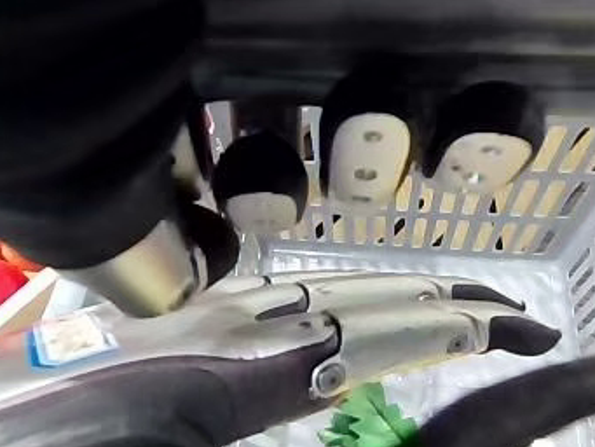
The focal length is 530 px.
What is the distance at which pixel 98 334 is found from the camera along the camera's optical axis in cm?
12.7

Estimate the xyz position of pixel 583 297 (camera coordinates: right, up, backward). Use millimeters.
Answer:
(186, -49, -360)

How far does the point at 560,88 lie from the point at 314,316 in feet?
0.28

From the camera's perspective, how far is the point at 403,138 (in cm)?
8.4

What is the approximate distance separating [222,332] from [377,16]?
0.09m

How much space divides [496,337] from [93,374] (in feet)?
0.41

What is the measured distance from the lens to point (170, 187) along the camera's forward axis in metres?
0.08

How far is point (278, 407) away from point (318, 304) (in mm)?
35

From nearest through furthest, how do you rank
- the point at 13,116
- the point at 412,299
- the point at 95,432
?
the point at 13,116, the point at 95,432, the point at 412,299

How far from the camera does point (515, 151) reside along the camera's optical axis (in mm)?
86

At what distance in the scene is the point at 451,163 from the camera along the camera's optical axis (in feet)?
0.30

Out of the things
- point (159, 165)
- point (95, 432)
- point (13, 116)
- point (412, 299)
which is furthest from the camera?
point (412, 299)

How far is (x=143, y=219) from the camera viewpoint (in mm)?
75

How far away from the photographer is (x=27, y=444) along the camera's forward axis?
0.332 ft

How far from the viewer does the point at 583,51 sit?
8.0 cm

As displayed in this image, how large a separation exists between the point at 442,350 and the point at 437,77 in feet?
0.33

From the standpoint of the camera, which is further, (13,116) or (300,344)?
(300,344)

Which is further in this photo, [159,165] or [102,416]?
[102,416]

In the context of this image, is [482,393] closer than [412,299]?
Yes

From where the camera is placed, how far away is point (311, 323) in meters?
0.15

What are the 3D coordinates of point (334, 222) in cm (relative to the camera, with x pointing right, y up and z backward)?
(2.7, 0.1, -40.1)

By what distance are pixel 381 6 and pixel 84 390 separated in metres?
0.10

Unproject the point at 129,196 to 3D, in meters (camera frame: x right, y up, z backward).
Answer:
(-0.022, 0.004, -0.069)
